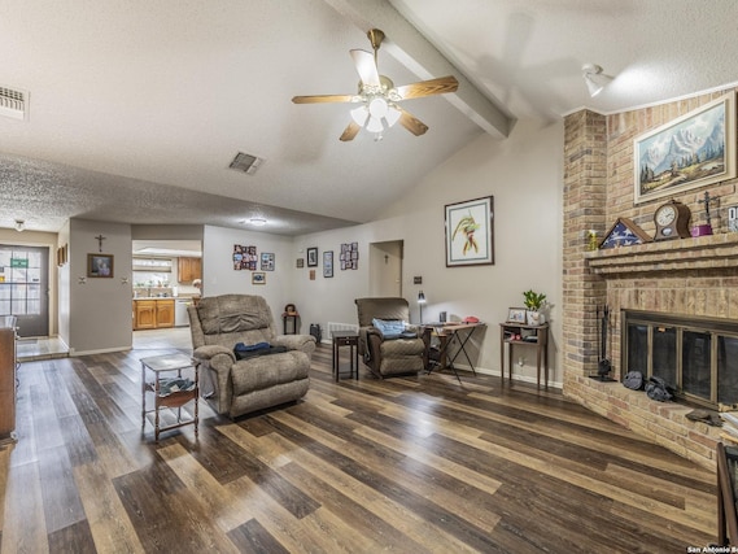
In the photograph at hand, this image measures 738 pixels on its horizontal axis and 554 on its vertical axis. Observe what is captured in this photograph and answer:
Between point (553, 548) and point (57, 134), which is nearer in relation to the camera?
point (553, 548)

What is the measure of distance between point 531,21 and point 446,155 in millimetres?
2475

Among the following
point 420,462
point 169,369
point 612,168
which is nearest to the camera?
point 420,462

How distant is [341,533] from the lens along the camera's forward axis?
1.61 metres

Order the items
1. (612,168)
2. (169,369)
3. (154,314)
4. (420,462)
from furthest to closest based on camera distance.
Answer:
1. (154,314)
2. (612,168)
3. (169,369)
4. (420,462)

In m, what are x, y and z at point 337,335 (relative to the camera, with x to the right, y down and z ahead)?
(-0.38, 0.72, 4.29)

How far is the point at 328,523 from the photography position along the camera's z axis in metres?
1.69

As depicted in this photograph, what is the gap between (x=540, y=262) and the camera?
12.6 feet

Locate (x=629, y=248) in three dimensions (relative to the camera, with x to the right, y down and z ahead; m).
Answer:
(2.16, -0.24, 2.75)

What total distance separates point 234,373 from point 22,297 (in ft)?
25.0

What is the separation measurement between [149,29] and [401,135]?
2560 mm

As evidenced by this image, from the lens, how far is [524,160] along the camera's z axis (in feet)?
13.0

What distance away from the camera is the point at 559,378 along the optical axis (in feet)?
12.1

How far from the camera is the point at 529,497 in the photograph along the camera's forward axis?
182cm

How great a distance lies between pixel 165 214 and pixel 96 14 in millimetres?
3735

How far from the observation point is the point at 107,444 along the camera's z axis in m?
2.57

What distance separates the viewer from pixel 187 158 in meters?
3.70

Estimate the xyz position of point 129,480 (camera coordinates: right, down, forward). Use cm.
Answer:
(-141, 120, 210)

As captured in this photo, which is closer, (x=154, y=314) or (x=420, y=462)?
(x=420, y=462)

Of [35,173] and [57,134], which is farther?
[35,173]

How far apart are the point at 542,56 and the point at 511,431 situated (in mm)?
2916

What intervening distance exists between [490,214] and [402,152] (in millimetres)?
1385

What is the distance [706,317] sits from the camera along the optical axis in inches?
95.7
